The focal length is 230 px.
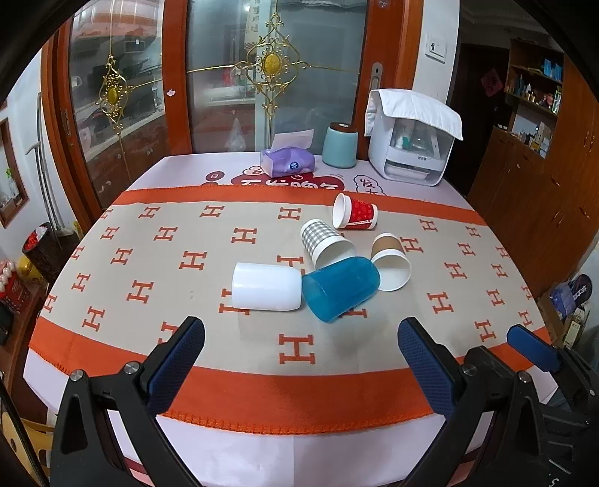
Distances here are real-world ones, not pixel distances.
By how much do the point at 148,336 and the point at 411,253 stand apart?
0.497 meters

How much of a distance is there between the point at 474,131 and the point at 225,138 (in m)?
2.534

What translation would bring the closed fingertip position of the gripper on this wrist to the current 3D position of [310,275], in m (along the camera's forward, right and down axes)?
(0.175, 0.016, -0.006)

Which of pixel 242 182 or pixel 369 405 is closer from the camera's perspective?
pixel 369 405

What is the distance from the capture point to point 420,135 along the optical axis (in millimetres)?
577

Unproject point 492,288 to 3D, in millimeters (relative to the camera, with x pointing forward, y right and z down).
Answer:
(377, 436, 76)

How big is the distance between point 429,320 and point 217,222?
1.446 ft

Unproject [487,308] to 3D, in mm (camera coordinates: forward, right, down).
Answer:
(338, 380, 110)

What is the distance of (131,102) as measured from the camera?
2.793 feet

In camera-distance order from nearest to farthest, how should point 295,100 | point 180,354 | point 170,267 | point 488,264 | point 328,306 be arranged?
point 180,354, point 328,306, point 170,267, point 488,264, point 295,100

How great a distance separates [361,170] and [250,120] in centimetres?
43.3

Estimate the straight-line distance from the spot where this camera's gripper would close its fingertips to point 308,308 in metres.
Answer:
0.207

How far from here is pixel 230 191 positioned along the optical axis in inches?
21.61

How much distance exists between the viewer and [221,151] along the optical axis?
79.1cm

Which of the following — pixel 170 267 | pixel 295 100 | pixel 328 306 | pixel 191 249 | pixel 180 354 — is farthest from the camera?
pixel 295 100

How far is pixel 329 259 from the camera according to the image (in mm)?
355

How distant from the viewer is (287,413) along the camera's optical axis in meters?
0.223

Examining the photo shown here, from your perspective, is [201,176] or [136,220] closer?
[136,220]

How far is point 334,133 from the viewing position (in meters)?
0.629

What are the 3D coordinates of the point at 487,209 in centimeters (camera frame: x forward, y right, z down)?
(159.0, 178.1, -41.6)

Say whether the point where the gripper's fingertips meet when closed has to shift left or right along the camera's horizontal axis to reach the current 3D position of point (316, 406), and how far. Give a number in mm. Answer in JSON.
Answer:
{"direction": "right", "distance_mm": 22}

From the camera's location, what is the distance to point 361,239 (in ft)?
1.483

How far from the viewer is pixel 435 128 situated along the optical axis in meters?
0.536

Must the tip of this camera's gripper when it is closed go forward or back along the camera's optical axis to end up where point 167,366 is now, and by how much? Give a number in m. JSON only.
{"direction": "back", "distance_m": 0.059}

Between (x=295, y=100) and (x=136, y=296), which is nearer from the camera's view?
(x=136, y=296)

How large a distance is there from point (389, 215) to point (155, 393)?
560 mm

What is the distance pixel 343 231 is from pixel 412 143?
0.417 metres
